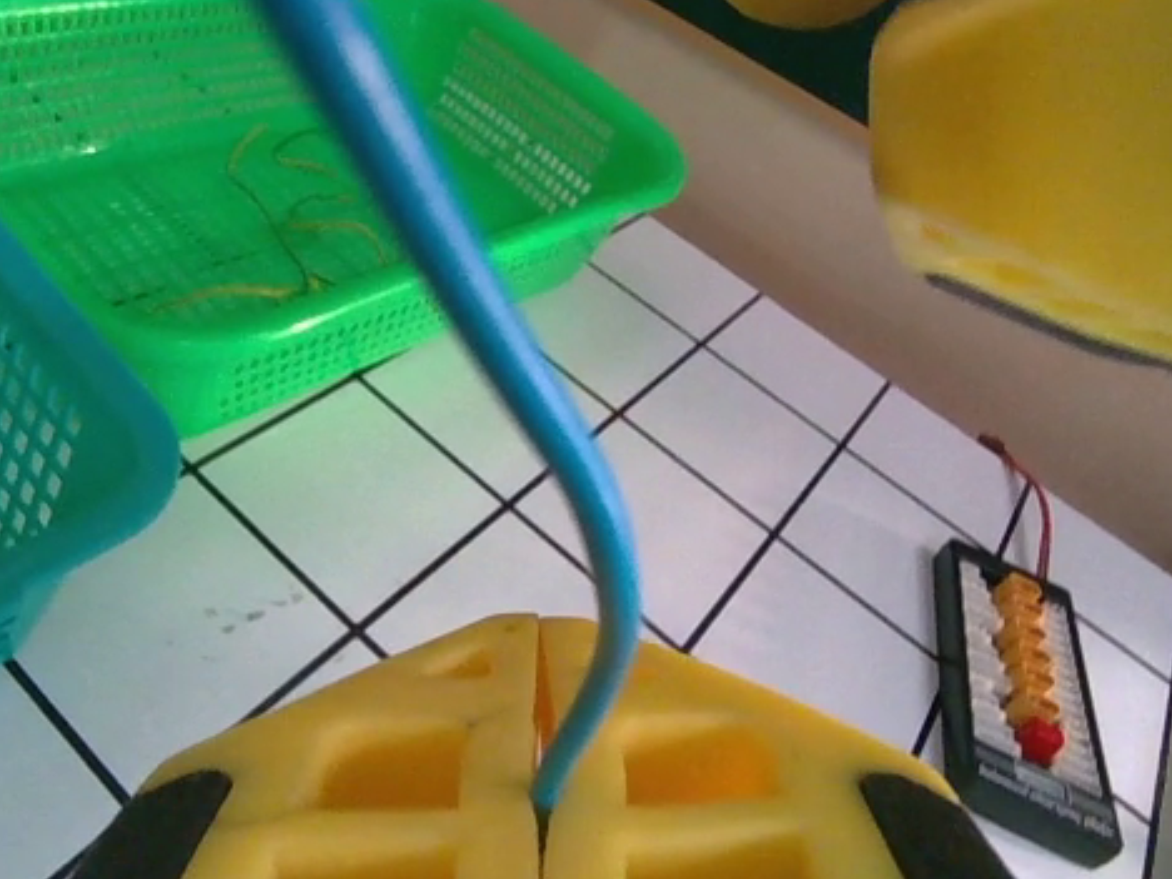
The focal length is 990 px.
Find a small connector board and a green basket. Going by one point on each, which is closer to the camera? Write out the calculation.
Small connector board: pixel (1028, 767), depth: about 41.1 cm
Green basket: pixel (126, 113), depth: about 54.4 cm
Compare the depths: 41.1 < 54.4
Closer to the camera: small connector board
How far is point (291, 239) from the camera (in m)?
0.54
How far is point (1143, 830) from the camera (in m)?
0.43
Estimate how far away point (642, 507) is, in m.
0.48
